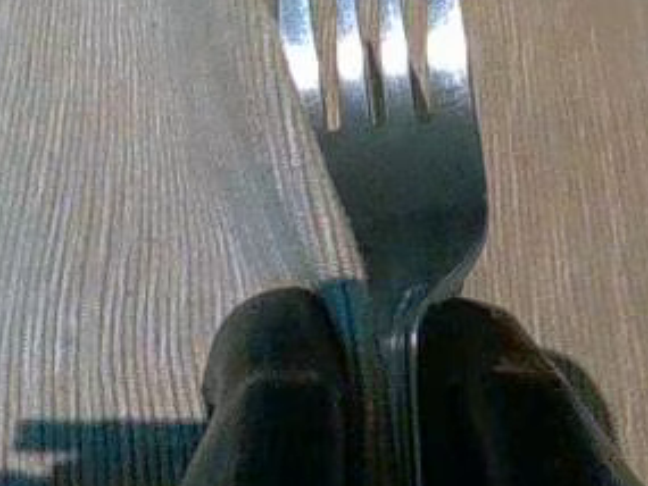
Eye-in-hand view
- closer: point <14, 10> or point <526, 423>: point <526, 423>
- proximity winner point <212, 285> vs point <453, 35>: point <212, 285>
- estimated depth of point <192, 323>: 12 cm
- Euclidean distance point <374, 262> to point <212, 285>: 2 cm
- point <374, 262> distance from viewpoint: 12 cm
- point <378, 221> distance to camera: 12 cm
